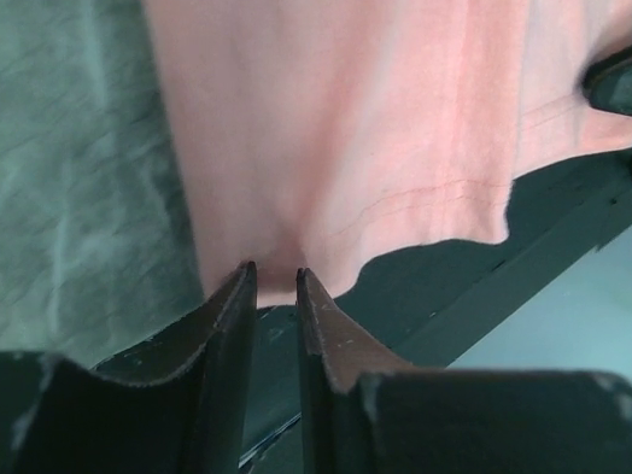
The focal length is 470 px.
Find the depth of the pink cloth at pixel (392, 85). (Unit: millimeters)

Looks like 149 mm.

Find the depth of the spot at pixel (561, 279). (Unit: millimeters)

Looks like 298 mm.

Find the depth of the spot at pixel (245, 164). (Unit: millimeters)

Looks like 134 mm.

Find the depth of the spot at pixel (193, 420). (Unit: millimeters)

Looks like 60 mm.

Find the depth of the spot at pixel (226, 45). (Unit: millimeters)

Looks like 115 mm.

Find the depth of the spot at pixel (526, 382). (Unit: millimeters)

Looks like 34 mm.

